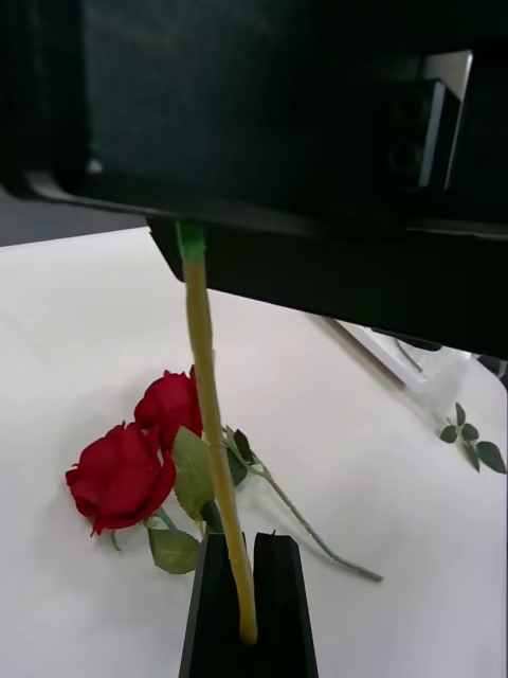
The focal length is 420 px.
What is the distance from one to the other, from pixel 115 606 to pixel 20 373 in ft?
0.726

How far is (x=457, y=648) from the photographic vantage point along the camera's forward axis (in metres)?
0.419

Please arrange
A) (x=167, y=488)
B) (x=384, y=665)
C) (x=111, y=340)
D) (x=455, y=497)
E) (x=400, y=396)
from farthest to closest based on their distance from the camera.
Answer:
1. (x=400, y=396)
2. (x=455, y=497)
3. (x=111, y=340)
4. (x=384, y=665)
5. (x=167, y=488)

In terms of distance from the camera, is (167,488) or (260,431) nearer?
(167,488)

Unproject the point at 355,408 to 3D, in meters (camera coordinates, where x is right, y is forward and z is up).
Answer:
(0.155, 0.626, -0.104)

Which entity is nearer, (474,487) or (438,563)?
(438,563)

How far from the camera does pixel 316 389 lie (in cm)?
61.1

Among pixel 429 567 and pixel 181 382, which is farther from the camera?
pixel 429 567

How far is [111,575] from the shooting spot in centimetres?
31.1

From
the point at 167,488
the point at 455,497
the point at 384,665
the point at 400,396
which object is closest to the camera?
the point at 167,488

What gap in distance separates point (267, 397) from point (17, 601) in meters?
0.337

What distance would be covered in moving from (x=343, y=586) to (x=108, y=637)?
8.92 inches

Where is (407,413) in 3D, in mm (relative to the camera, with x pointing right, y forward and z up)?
(261, 693, -125)

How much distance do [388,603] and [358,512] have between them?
9.5cm

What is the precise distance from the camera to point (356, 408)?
2.054ft

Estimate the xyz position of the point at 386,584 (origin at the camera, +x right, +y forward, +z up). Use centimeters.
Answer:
(14.1, 43.1, -25.7)

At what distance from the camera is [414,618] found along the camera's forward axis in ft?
1.375

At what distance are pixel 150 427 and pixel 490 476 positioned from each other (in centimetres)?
60.0

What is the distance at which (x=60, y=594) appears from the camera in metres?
0.287

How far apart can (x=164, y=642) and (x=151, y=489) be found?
0.108 m

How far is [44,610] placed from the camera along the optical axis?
10.92 inches

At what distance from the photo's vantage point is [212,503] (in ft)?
1.055

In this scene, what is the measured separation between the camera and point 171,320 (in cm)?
55.6
